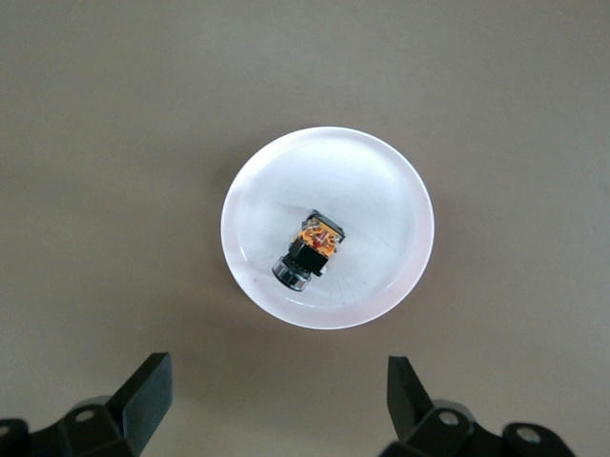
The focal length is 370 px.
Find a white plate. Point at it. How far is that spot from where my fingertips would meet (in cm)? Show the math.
Where the fingertips would meet: pixel (283, 364), depth ≈ 16.4 cm
White plate: pixel (339, 171), depth ≈ 31.9 cm
Forward = object depth - fingertip depth = 31.9 - 16.4 = 15.5 cm
Right of the fingertips ≈ 3.9 cm
Down from the fingertips ≈ -11.0 cm
Straight-line distance = sqrt(forward^2 + right^2 + down^2) = sqrt(15.5^2 + 3.9^2 + (-11.0)^2) = 19.4 cm
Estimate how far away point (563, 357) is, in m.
0.369
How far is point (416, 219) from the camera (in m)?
0.323
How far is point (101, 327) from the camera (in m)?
0.371
